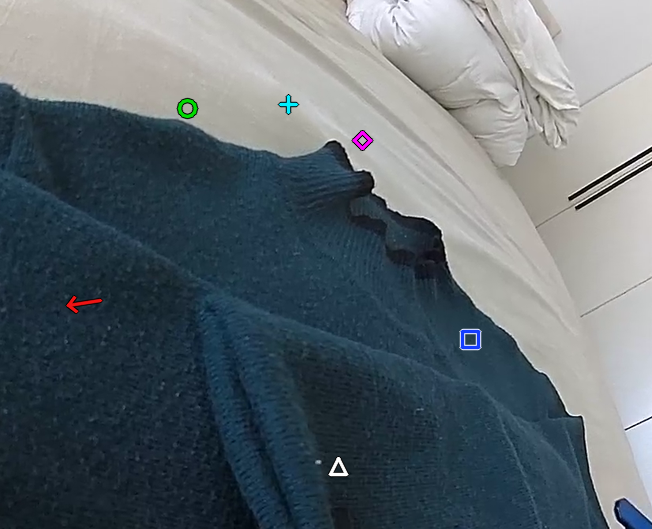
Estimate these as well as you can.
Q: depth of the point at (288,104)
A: 31.0 cm
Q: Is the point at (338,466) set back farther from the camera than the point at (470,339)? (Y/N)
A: N
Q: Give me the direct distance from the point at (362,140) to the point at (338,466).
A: 31.9 cm
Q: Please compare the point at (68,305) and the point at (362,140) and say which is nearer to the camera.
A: the point at (68,305)
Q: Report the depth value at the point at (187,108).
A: 20.5 cm
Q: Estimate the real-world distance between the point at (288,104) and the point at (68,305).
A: 25.1 cm
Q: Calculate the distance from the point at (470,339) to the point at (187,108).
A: 19.9 cm
